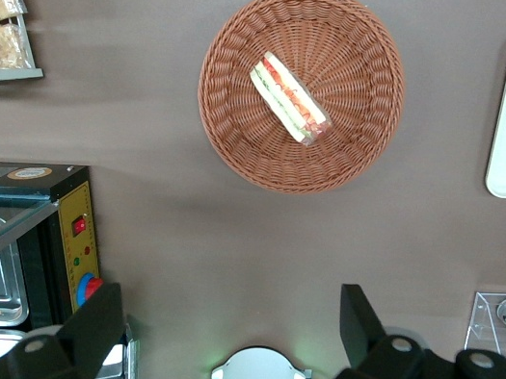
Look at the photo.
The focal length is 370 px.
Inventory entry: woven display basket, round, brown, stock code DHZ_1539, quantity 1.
Q1. what is distance between the sandwich at (287, 98) and the basket at (230, 127)
Tell me briefly.
A1. Somewhere around 12.6 cm.

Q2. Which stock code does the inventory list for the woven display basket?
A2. The stock code listed is DHZ_1539.

Q3. With the gripper opened to 2.8 cm, will the sandwich at (287, 98) fit between the fingers?
A3. no

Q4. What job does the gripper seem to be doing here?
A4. It seems to be handling food, perhaps moving a sandwich into or out of a basket.

Q5. Which of the basket at (230, 127) or the sandwich at (287, 98) is the shorter distance from the camera? Tell me briefly.
A5. Closer: the sandwich

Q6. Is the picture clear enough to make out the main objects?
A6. Yes, the main objects are reasonably sharp and evenly lit.

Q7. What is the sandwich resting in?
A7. The sandwich is resting in a round brown woven basket.

